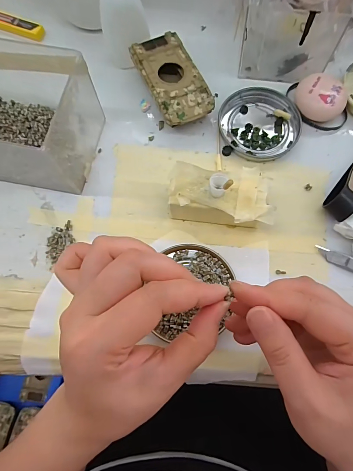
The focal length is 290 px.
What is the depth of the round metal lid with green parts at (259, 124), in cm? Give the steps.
Opposite edges: (217, 123), (302, 123)
Physical size ≈ 8.4 cm
Size in the image = 302 - 217 = 85 px
Distance = focal length * physical size / size in the image = 290 * 8.4 / 85 = 28.7 cm
